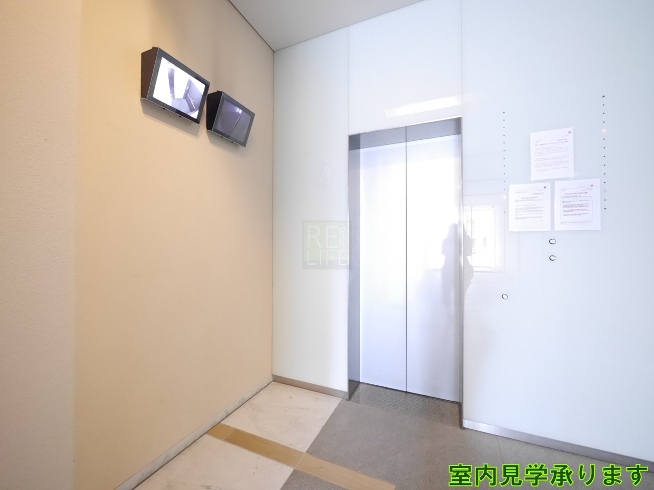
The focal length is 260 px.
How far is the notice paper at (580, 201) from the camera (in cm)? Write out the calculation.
Opposite edges: (577, 179), (577, 230)
Real size ≈ 30.0 cm
Size in pixels = 230 - 179 = 51 px
Depth = focal length × real size / size in pixels = 260 × 30.0 / 51 = 152.9 cm
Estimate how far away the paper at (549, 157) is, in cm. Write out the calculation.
Opposite edges: (552, 129), (552, 179)
Real size ≈ 30.2 cm
Size in pixels = 179 - 129 = 50 px
Depth = focal length × real size / size in pixels = 260 × 30.2 / 50 = 157.0 cm
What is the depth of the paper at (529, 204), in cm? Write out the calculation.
Opposite edges: (529, 183), (529, 231)
Real size ≈ 30.1 cm
Size in pixels = 231 - 183 = 48 px
Depth = focal length × real size / size in pixels = 260 × 30.1 / 48 = 163.0 cm
